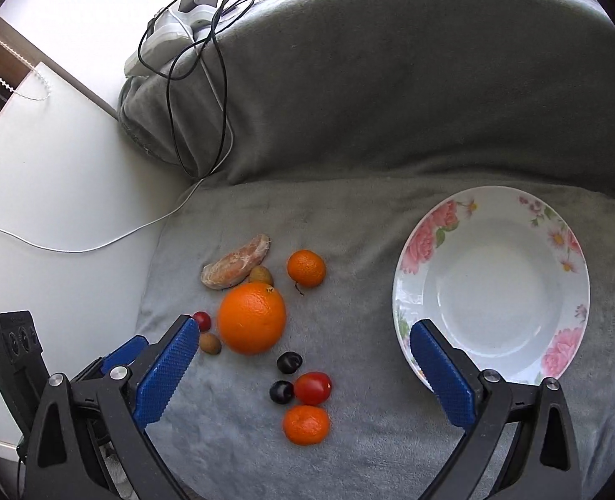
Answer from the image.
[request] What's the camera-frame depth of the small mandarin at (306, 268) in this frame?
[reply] 0.230 m
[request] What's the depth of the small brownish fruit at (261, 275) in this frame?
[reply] 0.262 m
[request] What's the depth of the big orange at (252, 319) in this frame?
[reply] 0.212 m
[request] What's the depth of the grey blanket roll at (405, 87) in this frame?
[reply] 0.174 m
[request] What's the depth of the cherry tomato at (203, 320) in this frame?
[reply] 0.285 m
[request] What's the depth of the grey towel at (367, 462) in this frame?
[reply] 0.162 m
